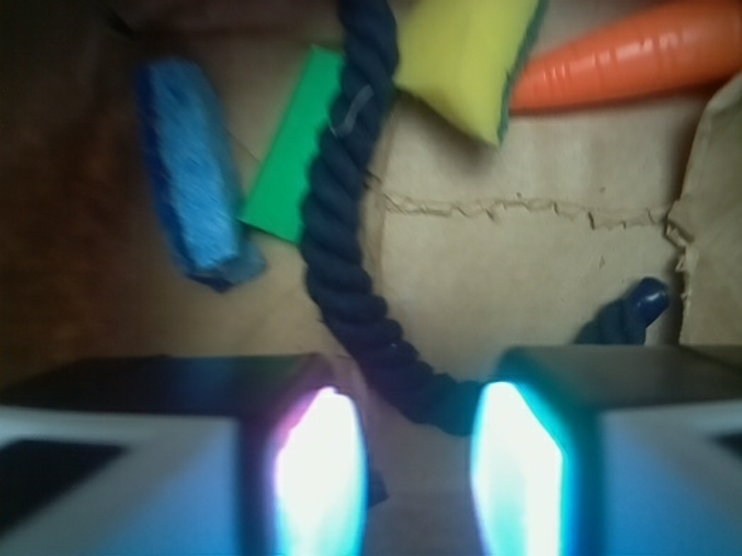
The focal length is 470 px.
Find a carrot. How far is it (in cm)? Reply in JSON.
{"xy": [691, 40], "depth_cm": 13.8}
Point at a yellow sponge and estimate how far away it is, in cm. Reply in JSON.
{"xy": [467, 33], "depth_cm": 12.8}
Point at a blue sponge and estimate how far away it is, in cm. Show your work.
Location: (190, 166)
Endpoints: (161, 59), (226, 289)
Size in pixels = sqrt((226 - 161)^2 + (289 - 59)^2) = 239 px
Actual size: about 7.7 cm
Distance = focal length * actual size / size in pixels = 470 * 7.7 / 239 = 15.1 cm
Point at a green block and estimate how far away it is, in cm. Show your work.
Location: (282, 184)
Endpoints: (267, 233), (338, 55)
Size in pixels = sqrt((338 - 267)^2 + (233 - 55)^2) = 192 px
Actual size: about 6.1 cm
Distance = focal length * actual size / size in pixels = 470 * 6.1 / 192 = 14.9 cm
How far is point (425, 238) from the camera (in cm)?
16.3
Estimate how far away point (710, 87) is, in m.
0.160
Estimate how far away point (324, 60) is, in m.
0.148
